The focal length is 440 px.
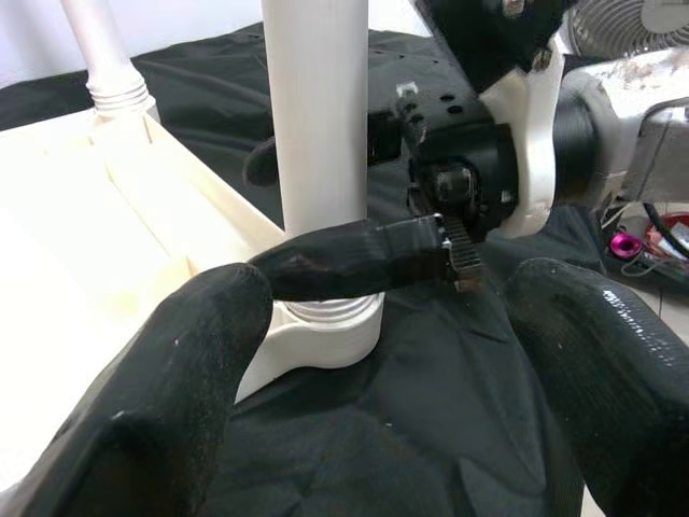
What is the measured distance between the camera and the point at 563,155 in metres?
0.161

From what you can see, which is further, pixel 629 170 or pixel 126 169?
pixel 126 169

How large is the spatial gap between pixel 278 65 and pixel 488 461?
0.164m

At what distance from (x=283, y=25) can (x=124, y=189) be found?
224mm

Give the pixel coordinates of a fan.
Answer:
[635,22]

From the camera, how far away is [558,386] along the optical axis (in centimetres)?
8.0

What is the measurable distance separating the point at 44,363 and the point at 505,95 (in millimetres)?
237

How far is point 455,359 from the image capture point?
0.205 meters

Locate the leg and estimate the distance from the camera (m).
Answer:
(318, 120), 0.153 m

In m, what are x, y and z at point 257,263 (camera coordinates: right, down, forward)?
(-0.031, 0.002, 0.147)

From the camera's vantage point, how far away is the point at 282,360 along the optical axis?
0.649ft

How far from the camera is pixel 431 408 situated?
18.7cm

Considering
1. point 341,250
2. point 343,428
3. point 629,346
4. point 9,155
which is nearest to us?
point 629,346

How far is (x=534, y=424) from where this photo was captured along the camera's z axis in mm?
180

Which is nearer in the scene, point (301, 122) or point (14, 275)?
point (301, 122)

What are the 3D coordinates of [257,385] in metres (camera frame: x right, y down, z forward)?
(-0.040, 0.056, 0.195)

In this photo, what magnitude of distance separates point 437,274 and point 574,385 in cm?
7.9

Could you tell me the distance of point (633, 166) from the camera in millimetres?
164

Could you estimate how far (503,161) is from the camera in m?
0.155
